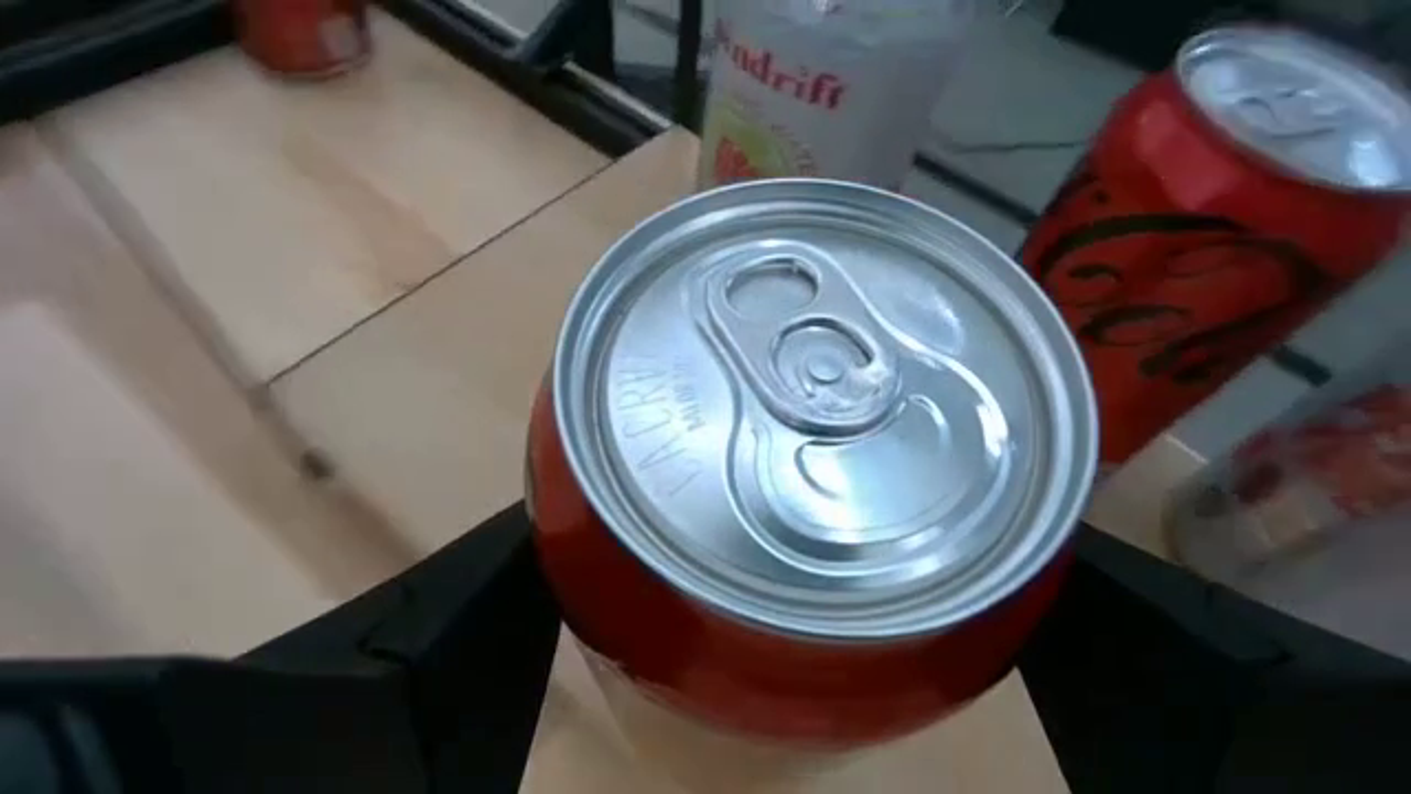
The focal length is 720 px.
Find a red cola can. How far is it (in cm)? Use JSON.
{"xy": [1226, 210], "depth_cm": 13.8}
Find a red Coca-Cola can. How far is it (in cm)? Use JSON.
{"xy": [305, 36], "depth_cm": 35.0}
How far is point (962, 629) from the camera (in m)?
0.062
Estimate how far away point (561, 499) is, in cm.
6.8
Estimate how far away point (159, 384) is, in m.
0.259
